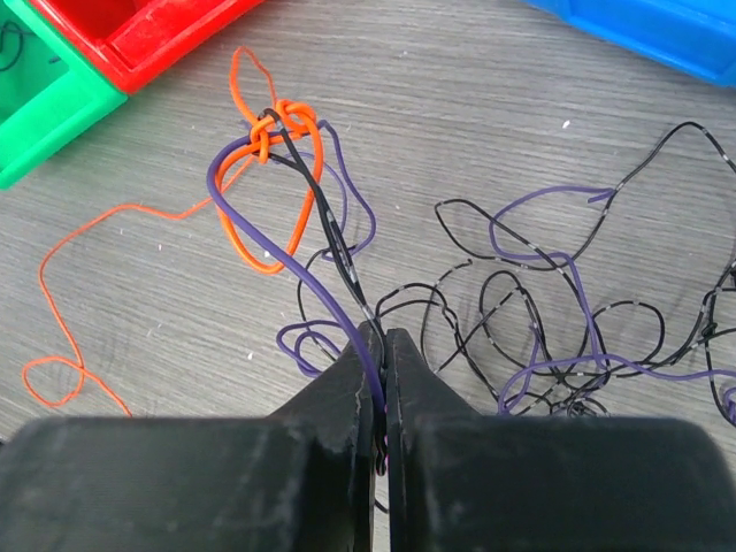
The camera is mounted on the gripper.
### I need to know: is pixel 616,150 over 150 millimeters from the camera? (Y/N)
Y

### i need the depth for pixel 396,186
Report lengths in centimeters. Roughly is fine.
26 centimeters

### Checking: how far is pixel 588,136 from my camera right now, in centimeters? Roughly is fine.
23 centimeters

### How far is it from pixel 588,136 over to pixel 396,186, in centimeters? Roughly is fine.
10 centimeters

